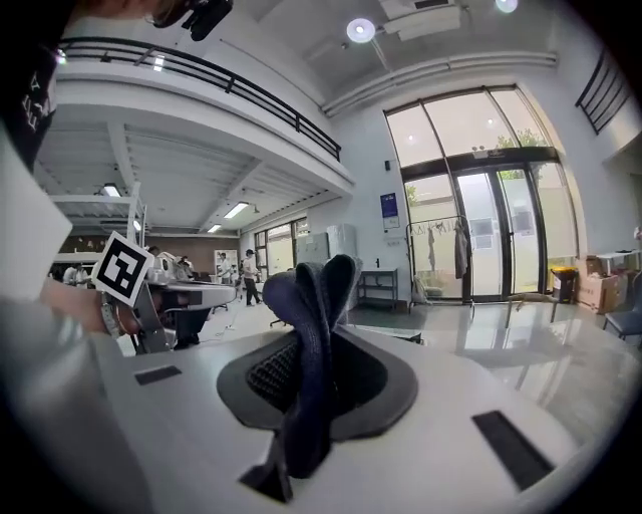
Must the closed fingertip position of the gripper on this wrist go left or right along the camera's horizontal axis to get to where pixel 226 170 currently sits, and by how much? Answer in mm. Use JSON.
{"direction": "left", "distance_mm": 1606}

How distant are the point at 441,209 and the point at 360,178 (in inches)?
65.73

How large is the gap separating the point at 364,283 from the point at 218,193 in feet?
11.832

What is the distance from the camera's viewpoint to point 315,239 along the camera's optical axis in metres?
3.149

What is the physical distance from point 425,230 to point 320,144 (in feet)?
8.613

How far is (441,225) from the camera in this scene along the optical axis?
2111 mm

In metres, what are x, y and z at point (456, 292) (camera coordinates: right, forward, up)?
(2.297, 2.056, -0.676)

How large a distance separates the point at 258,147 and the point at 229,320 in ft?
10.899

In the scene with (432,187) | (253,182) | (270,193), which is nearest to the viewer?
(432,187)

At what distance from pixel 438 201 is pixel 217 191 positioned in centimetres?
431.0

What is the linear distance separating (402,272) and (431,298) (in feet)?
2.391

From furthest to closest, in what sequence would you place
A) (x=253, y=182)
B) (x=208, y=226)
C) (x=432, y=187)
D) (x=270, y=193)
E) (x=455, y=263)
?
(x=208, y=226) > (x=270, y=193) > (x=253, y=182) > (x=432, y=187) > (x=455, y=263)

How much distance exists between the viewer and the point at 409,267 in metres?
2.387

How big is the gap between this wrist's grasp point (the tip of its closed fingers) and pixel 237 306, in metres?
4.722

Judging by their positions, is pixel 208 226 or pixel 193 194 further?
pixel 208 226

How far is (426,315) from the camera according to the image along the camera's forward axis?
1958 millimetres

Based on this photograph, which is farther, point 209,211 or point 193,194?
point 209,211

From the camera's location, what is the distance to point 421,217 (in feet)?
7.890

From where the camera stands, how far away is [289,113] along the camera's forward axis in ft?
6.846

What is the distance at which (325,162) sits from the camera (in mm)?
2282

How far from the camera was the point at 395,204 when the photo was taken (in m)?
2.505

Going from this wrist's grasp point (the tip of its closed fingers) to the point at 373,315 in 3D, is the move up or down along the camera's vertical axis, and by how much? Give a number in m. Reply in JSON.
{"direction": "down", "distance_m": 0.964}

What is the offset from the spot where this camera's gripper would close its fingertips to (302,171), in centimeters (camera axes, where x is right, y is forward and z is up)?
(-28.8, 198.0, 126.8)

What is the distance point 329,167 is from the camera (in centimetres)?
242.4

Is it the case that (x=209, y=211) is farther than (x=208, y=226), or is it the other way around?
(x=208, y=226)

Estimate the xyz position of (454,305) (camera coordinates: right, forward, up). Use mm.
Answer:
(2248, 2023, -893)

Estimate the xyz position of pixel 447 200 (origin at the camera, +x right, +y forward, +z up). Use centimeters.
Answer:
(217.4, 211.9, 91.6)
